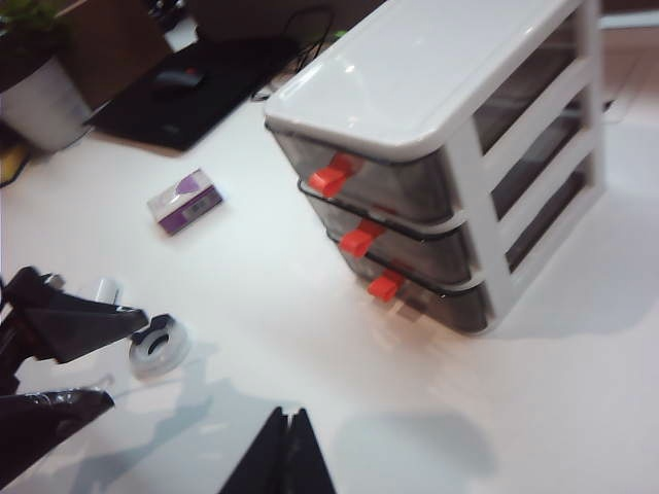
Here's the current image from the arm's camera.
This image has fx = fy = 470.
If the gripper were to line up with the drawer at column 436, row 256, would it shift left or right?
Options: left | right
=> right
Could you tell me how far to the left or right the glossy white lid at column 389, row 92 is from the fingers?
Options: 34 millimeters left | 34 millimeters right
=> 34 millimeters right
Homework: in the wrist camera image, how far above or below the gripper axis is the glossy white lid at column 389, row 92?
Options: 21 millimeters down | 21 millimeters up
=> 21 millimeters up
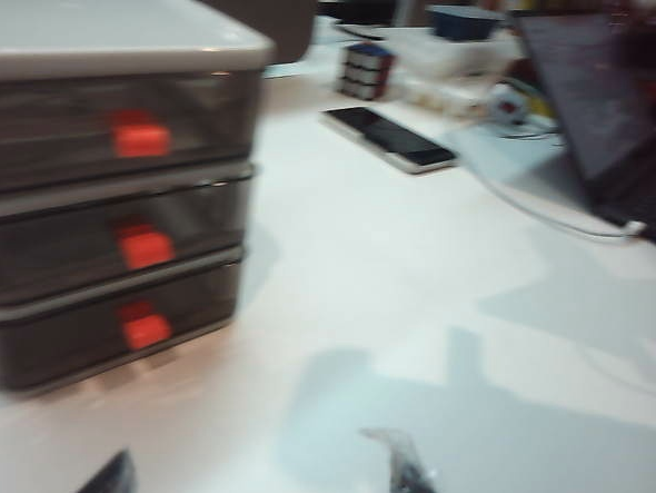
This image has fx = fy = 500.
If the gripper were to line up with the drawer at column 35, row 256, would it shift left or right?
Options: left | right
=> left
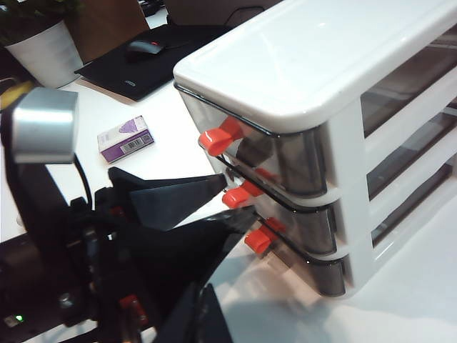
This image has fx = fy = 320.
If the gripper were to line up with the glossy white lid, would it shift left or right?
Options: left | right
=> right
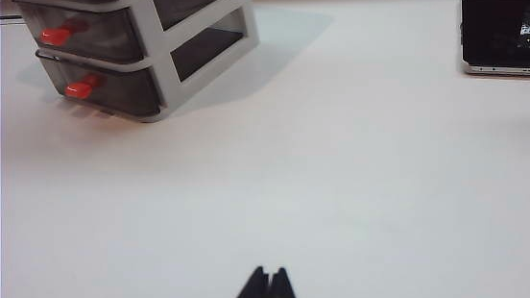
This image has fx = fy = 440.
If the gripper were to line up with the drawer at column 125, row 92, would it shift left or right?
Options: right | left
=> left
